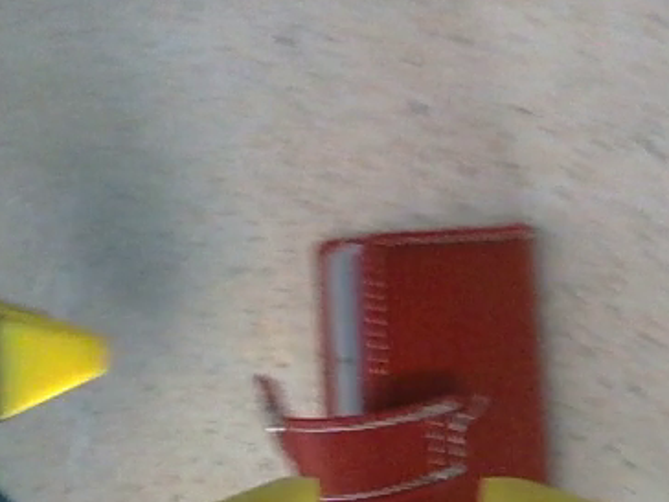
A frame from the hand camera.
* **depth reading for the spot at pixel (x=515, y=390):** 201 mm
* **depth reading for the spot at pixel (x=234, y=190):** 307 mm
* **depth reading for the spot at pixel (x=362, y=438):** 171 mm
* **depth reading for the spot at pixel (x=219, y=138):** 313 mm
